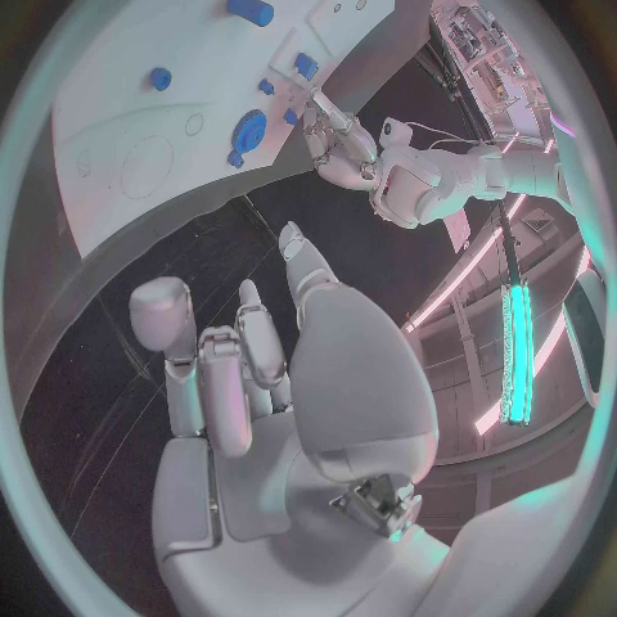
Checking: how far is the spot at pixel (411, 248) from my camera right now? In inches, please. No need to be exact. around 38 inches
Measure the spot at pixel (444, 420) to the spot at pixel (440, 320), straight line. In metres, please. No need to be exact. around 1.29 metres
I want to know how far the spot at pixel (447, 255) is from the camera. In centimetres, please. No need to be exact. around 95 centimetres
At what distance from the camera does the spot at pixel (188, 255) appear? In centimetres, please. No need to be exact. around 68 centimetres
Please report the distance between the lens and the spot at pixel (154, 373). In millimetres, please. around 502 millimetres
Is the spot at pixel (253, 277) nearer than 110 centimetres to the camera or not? yep
